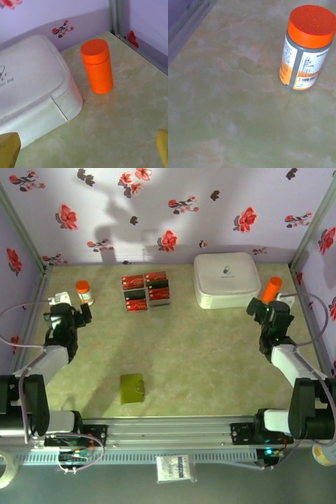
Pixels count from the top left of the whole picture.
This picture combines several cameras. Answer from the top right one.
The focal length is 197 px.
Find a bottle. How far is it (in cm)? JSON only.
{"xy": [308, 50], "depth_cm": 20.8}
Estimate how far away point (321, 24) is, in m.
0.20
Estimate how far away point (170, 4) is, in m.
0.40
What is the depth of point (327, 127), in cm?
24.1
